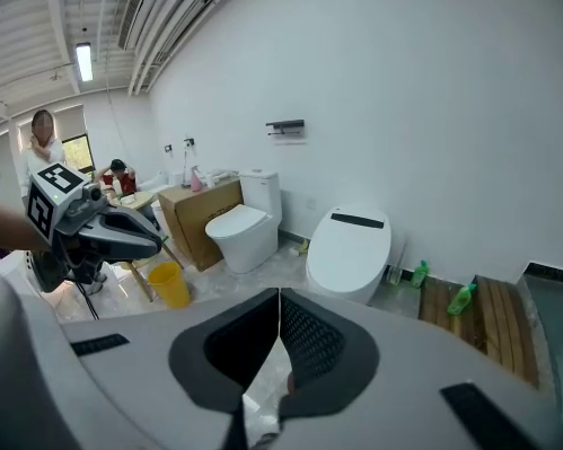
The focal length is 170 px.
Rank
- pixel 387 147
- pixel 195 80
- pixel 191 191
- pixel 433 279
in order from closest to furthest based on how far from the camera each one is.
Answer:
1. pixel 387 147
2. pixel 433 279
3. pixel 191 191
4. pixel 195 80

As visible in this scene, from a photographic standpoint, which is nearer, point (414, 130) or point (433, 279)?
point (414, 130)

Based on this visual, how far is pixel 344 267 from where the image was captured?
711 millimetres

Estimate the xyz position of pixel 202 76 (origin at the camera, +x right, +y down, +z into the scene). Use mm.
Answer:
(-950, -1738, 1467)

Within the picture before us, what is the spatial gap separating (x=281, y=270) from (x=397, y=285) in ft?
2.925

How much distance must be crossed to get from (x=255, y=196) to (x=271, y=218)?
0.736 feet

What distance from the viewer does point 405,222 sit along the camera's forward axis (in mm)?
950

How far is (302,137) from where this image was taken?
3.727 feet

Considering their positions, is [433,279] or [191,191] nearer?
[433,279]

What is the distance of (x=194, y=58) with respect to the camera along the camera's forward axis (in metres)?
1.408

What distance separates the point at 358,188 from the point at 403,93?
25.21 inches

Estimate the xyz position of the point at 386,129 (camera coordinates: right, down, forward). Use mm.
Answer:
(601, -532, 785)

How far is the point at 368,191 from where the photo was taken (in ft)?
3.358

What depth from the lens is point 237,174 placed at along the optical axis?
5.406 ft

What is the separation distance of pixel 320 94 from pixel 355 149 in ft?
1.427

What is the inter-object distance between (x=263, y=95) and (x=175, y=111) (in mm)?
2083

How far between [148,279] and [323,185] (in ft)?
4.494

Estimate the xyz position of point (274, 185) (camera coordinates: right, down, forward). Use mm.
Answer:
(-52, -302, 1278)

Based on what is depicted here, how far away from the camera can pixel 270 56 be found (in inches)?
37.30

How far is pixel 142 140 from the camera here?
10.144 feet

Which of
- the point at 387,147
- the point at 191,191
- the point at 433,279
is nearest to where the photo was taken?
the point at 387,147

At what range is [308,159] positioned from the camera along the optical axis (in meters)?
1.197

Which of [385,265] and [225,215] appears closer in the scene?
[385,265]
